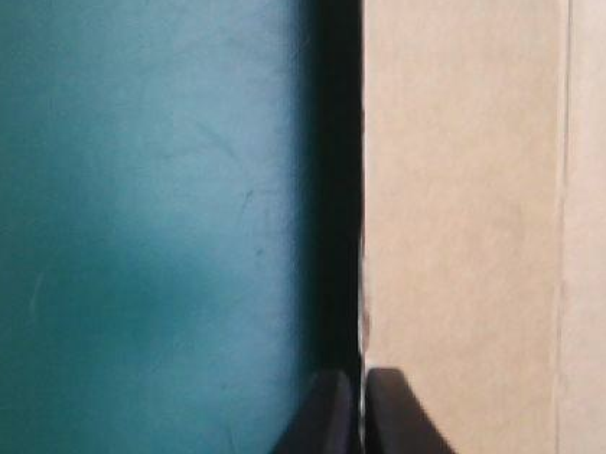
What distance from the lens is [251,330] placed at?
0.23 m

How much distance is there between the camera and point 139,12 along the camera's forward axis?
221 mm

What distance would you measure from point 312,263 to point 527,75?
105mm

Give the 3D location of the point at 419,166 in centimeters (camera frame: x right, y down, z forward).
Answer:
(4.0, -2.1, 24.6)

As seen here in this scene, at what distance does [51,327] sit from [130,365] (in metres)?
0.03

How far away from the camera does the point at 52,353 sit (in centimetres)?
21.8

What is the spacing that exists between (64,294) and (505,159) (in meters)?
0.16

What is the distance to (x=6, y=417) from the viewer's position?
0.708 ft

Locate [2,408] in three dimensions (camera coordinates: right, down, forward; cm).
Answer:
(-8.7, 5.3, 21.5)

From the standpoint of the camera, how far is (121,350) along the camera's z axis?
0.22m

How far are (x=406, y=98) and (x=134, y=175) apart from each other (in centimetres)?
9.4

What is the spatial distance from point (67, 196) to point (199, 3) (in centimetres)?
7.2

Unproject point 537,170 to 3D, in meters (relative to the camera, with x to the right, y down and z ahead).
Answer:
(0.087, -0.021, 0.260)

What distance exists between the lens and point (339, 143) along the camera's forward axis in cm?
23.9

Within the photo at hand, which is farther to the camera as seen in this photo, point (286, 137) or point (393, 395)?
point (286, 137)

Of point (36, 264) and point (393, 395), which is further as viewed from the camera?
point (36, 264)

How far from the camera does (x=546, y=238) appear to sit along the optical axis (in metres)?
0.26

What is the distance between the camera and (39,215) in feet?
0.71

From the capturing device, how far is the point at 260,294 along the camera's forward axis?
23.5 cm

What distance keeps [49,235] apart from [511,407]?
0.17 m
